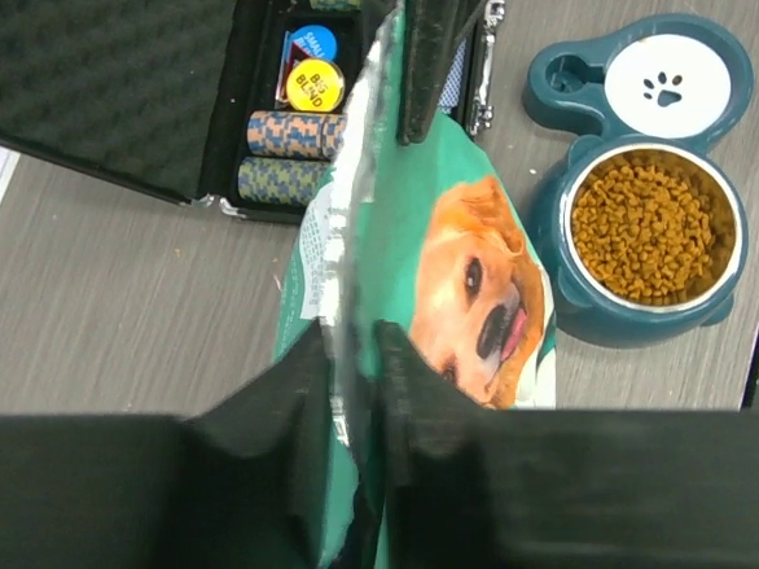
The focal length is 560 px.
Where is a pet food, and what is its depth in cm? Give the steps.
Position in the image: (643, 232)
Endpoints: (573, 232), (713, 232)
Size in pixels = 713 − 573 = 140 px
True size ≈ 9.9 cm
Depth = focal length × true size ÷ size in pixels = 560 × 9.9 ÷ 140 = 39.6 cm
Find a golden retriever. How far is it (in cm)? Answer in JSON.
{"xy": [478, 316], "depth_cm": 20.9}
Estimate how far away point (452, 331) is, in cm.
19.8
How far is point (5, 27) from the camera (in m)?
0.374
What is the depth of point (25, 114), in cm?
38.5
